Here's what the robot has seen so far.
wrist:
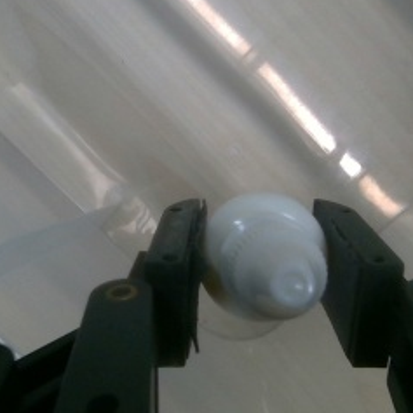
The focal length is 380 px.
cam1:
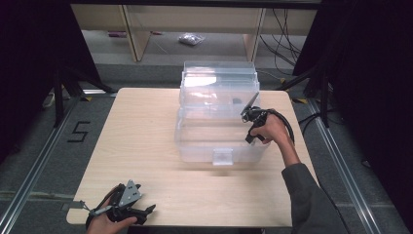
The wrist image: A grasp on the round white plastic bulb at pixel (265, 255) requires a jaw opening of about 2.7 cm.
